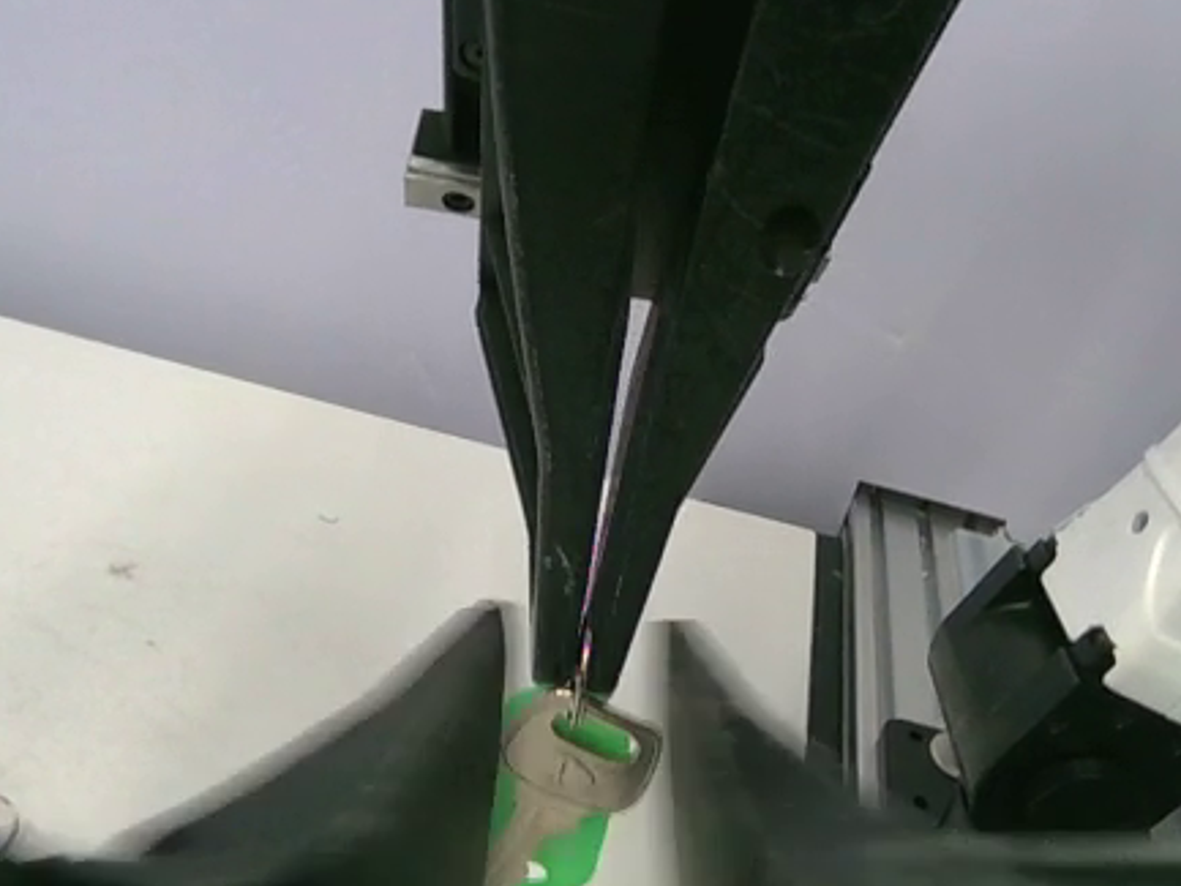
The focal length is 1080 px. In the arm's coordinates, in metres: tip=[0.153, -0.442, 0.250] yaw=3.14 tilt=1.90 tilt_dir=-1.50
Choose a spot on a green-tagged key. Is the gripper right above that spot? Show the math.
Green-tagged key: pixel (568, 772)
Going straight down, the gripper lands at: (531, 822)
Gap right in the image ≈ 0.004 m
Gap up in the image ≈ 0.005 m
Image right, in the arm's axes = (cos(yaw), sin(yaw)) = (cos(3.14), sin(3.14)) = (-1.000, 0.002)
Image up, in the arm's axes = (-sin(yaw), cos(yaw)) = (-0.002, -1.000)
Move = gap right × image right + gap up × image up = 0.004 × (-1.000, 0.002) + 0.005 × (-0.002, -1.000) = (-0.004, -0.005) m
Goal = tip + move = (0.153, -0.442) + (-0.004, -0.005) = (0.149, -0.447) m
Length of the move = √((-0.004)² + (-0.005)²) = 0.006 m
Lined up (within 0.02 m)? 0.006 < 0.02, so yes
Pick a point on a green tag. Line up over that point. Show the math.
Green tag: pixel (568, 857)
Going straight down, the gripper lands at: (531, 822)
Gap right in the image ≈ 0.007 m
Gap up in the image ≈ 0.003 m
Image right, in the arm's axes = (cos(yaw), sin(yaw)) = (cos(3.14), sin(3.14)) = (-1.000, 0.002)
Image up, in the arm's axes = (-sin(yaw), cos(yaw)) = (-0.002, -1.000)
Move = gap right × image right + gap up × image up = 0.007 × (-1.000, 0.002) + 0.003 × (-0.002, -1.000) = (-0.007, -0.003) m
Goal = tip + move = (0.153, -0.442) + (-0.007, -0.003) = (0.146, -0.445) m
Length of the move = √((-0.007)² + (-0.003)²) = 0.008 m
Already lined up (within 0.02 m)? 0.008 < 0.02, so yes
